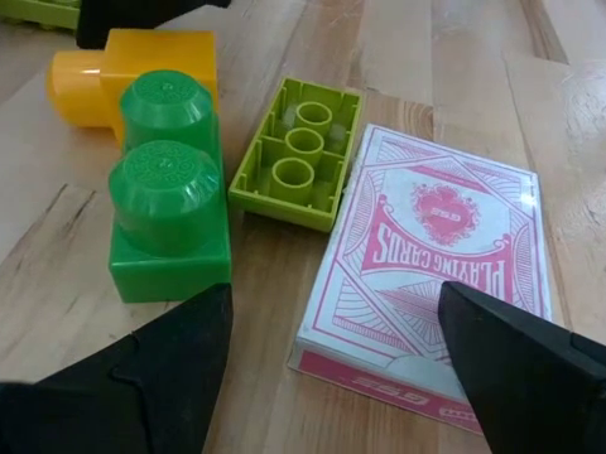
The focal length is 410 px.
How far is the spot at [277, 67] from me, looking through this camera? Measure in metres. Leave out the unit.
0.186
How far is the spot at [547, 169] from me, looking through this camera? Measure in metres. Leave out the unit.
0.168
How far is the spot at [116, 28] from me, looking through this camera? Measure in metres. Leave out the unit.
0.152
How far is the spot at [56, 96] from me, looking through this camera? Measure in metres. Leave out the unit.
0.137
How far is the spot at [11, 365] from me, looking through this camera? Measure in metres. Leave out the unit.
0.098
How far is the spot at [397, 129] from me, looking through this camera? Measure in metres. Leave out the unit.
0.171
